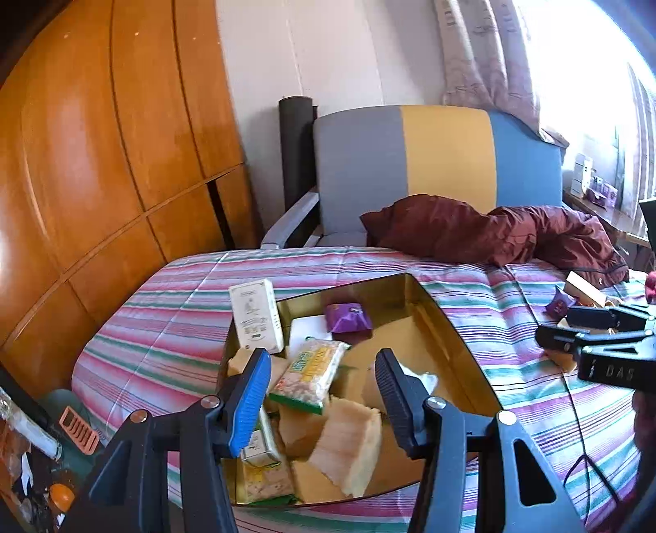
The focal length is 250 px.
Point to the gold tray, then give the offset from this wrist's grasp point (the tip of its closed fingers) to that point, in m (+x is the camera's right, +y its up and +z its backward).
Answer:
(414,287), offset (0.133, 0.029, -0.220)

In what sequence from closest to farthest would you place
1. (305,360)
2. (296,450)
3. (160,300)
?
(296,450) → (305,360) → (160,300)

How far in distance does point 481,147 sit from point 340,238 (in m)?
0.700

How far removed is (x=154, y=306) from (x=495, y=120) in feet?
4.194

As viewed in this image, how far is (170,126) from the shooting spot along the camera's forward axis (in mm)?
725

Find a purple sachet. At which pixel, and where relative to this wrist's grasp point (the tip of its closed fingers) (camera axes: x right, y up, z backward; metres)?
(348,317), offset (0.035, -0.011, -0.207)

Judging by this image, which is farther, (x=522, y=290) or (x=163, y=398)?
(x=522, y=290)

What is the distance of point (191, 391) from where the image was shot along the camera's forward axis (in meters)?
0.295

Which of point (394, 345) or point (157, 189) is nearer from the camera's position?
point (394, 345)

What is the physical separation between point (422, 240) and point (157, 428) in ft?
1.608

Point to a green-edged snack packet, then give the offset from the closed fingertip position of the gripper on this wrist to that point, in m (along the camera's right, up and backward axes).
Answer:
(310,372), offset (-0.013, -0.057, -0.120)

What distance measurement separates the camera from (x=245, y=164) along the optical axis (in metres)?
1.233

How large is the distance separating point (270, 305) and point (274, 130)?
3.824ft

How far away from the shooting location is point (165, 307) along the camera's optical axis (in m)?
0.479

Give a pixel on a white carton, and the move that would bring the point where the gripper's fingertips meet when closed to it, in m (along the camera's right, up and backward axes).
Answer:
(255, 315), offset (-0.084, -0.006, -0.176)

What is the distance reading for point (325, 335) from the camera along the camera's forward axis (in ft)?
1.083

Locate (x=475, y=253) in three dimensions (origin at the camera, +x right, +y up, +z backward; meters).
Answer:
(0.279, 0.054, -0.400)

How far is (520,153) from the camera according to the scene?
2.197 feet

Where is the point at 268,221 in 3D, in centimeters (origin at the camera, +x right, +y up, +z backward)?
(-31.9, 36.0, -141.4)

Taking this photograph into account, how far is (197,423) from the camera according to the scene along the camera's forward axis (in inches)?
2.37

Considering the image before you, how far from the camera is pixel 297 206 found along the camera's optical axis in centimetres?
90.0
